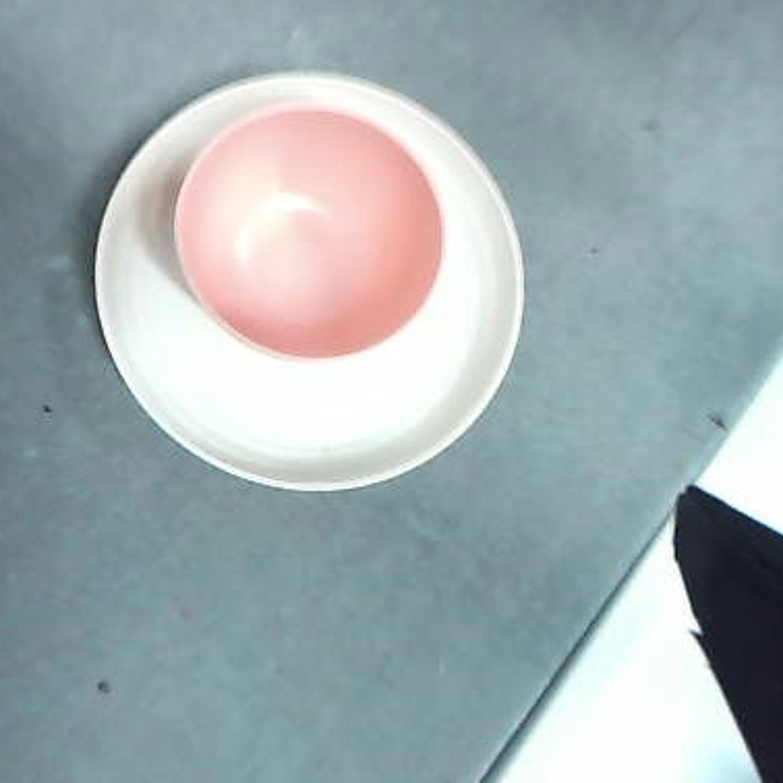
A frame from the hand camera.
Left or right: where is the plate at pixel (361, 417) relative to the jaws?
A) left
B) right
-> B) right
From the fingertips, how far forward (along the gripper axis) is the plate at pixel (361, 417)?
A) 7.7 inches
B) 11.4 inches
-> B) 11.4 inches
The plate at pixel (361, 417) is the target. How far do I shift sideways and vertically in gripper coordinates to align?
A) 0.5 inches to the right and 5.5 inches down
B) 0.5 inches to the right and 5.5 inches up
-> A) 0.5 inches to the right and 5.5 inches down
